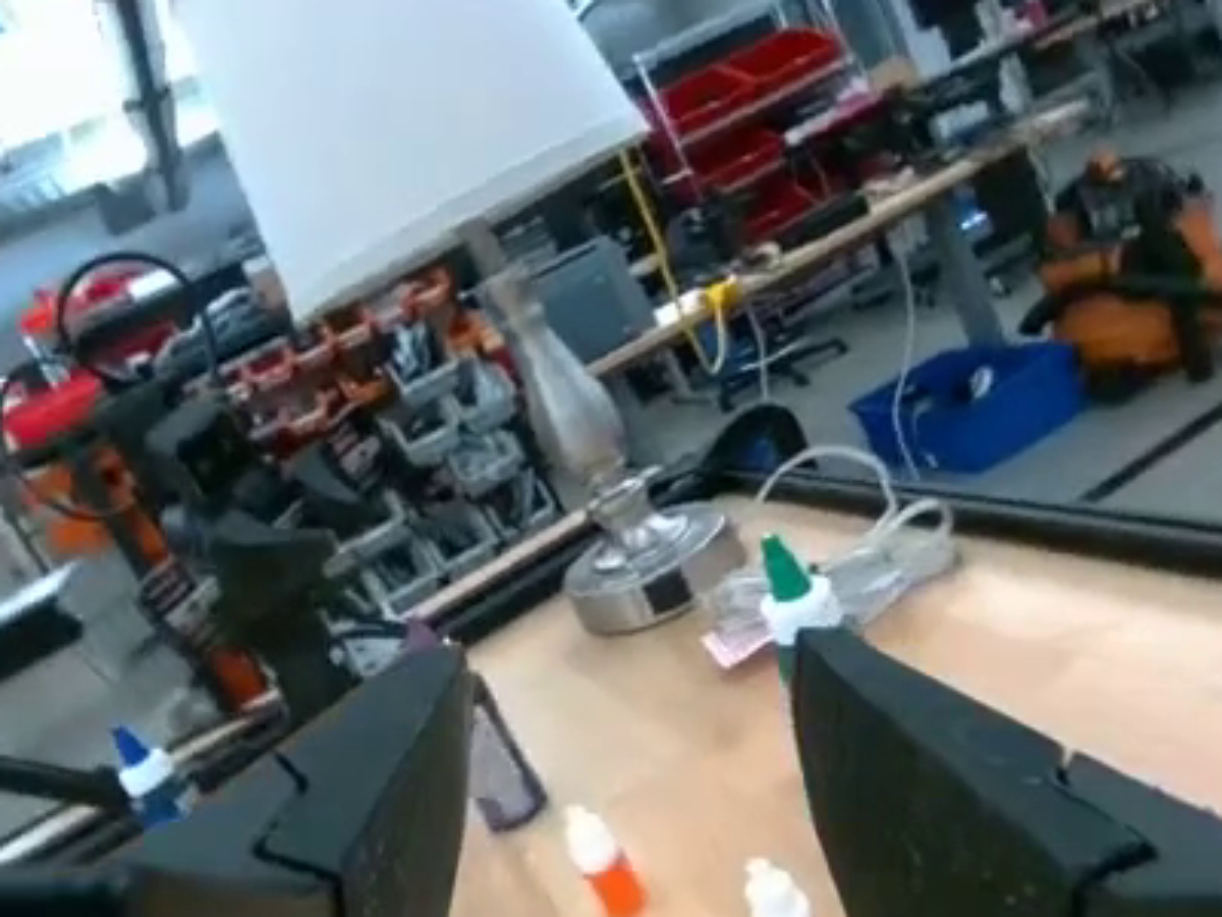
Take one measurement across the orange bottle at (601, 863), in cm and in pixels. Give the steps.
Physical span ≈ 5.0 cm
Endpoints: (568, 807), (632, 915)
Span in pixels = √((632 - 568)² + (915 - 807)²) = 126 px
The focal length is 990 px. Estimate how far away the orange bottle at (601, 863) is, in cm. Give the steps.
Distance from the camera = focal length × physical span / span in pixels = 990 × 5.0 / 126 = 39.3 cm
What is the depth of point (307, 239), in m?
0.574
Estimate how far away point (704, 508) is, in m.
0.693
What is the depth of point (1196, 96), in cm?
462.8
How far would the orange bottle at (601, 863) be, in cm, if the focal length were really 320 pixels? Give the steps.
Distance from the camera = focal length × physical span / span in pixels = 320 × 5.0 / 126 = 12.7 cm
